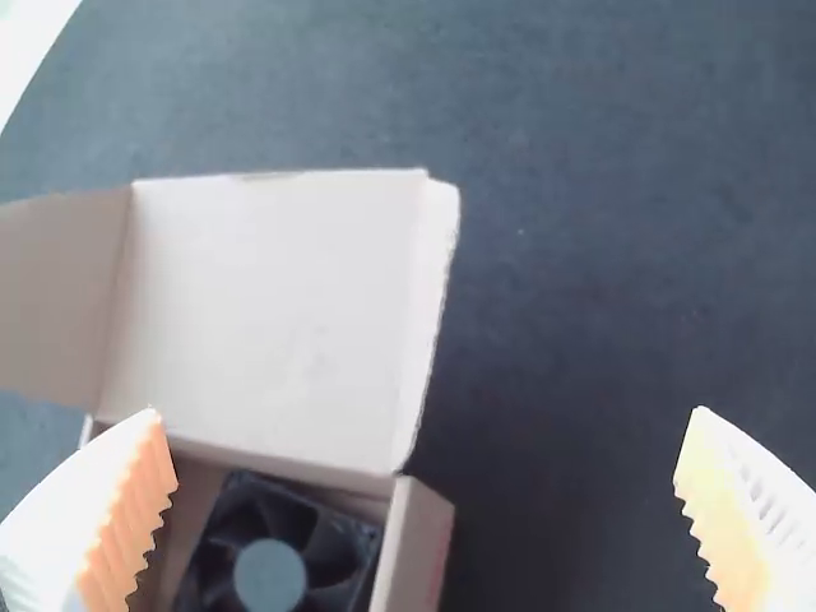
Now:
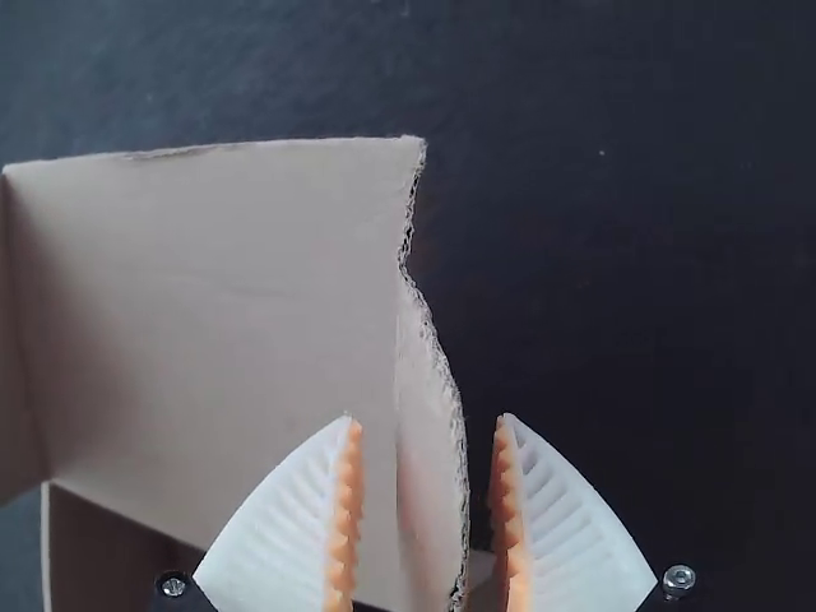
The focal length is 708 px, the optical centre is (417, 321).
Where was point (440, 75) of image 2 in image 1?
hidden
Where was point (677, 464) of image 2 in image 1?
[574, 437]
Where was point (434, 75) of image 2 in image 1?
hidden
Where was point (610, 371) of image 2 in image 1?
[522, 374]
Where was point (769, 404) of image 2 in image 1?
[643, 393]
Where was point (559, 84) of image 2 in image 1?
[492, 187]
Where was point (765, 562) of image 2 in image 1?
[652, 509]
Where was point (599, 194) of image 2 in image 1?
[517, 258]
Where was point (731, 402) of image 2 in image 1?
[613, 392]
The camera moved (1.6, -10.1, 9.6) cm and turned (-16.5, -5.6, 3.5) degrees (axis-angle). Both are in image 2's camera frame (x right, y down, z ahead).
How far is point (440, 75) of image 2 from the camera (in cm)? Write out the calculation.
Match in image 1: hidden, so can't triangulate
Depth ≈ 30.4 cm
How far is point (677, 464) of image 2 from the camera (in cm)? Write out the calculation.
Match in image 1: (574, 437)
Lens distortion: too large to triangulate
Depth ≈ 24.4 cm
